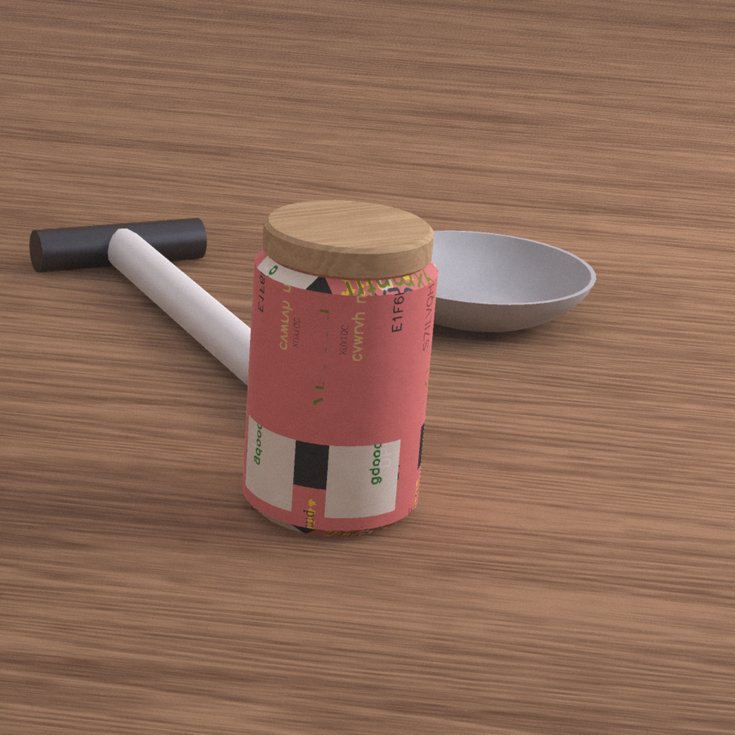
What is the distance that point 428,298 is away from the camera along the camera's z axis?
84.8cm

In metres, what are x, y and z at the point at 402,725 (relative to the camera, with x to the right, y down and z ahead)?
(0.013, 0.137, 0.725)

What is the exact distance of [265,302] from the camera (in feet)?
2.772

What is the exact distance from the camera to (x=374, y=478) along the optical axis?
0.860 meters

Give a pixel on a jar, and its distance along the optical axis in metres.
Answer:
[339, 366], 0.836 metres

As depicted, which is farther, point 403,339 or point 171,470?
point 171,470

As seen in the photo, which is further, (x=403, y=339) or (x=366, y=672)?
(x=403, y=339)

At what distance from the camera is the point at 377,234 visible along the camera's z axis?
2.763ft

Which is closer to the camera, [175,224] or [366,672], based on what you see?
[366,672]

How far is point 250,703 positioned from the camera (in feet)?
2.402

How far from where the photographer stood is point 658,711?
749 mm

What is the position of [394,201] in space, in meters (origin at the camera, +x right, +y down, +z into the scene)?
(0.020, -0.123, 1.399)

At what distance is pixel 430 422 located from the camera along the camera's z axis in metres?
1.008

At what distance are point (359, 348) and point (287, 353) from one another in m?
0.033

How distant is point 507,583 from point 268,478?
0.392 ft

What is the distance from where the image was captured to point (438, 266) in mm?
1218

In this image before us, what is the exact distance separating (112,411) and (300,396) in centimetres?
18.0

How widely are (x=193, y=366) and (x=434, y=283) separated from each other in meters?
0.247
